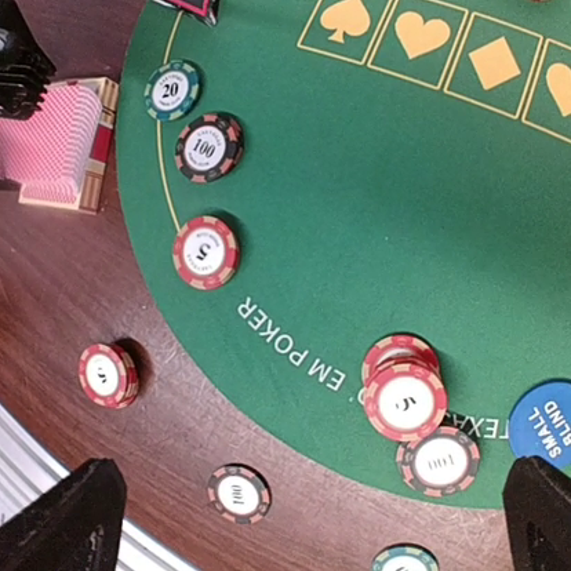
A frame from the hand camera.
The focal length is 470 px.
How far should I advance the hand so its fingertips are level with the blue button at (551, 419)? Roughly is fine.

9cm

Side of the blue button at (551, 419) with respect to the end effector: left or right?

right

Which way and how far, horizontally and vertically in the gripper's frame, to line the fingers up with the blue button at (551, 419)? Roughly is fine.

12cm to the right, then 8cm down

